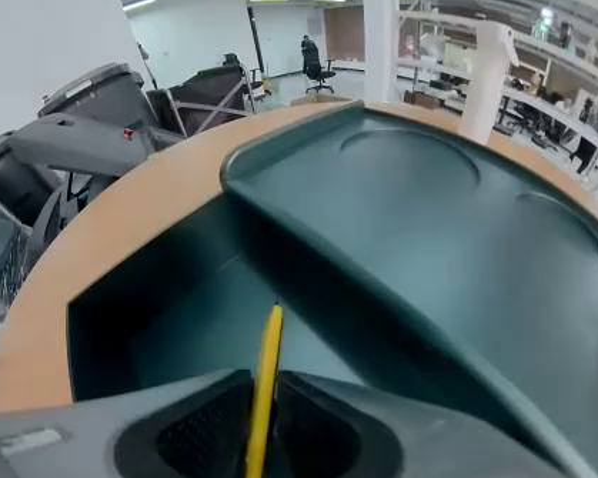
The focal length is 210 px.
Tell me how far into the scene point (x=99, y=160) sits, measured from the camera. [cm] 33.4 cm, roughly.
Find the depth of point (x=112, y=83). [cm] The depth is 67.0 cm.
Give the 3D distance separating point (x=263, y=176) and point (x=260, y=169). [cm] ~0.9 cm
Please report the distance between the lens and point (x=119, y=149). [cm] 40.9 cm from the camera.
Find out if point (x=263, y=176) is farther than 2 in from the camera Yes.
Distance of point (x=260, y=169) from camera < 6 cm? No.
